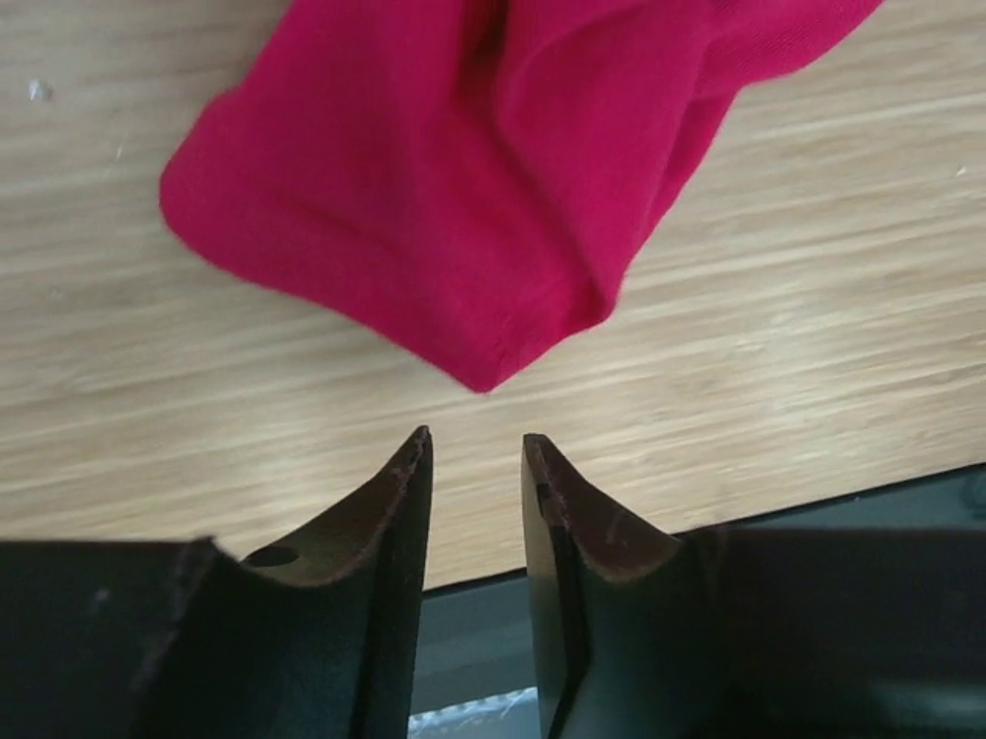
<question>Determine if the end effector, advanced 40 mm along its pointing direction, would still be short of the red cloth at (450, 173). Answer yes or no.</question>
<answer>no</answer>
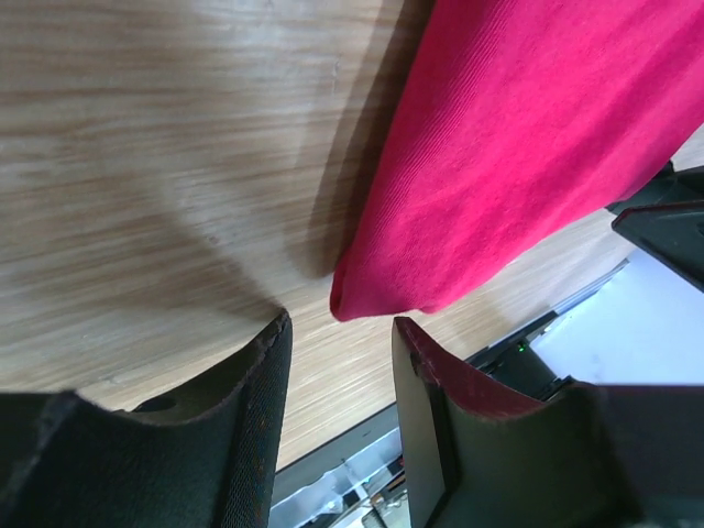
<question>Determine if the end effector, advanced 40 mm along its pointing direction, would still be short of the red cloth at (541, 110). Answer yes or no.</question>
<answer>no</answer>
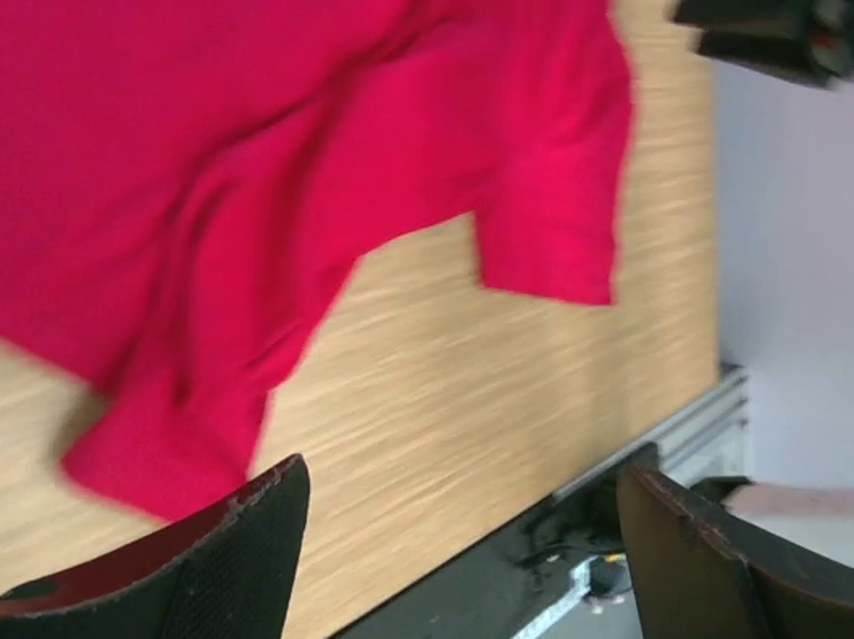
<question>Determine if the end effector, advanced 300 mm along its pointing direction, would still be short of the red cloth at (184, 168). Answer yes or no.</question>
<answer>no</answer>
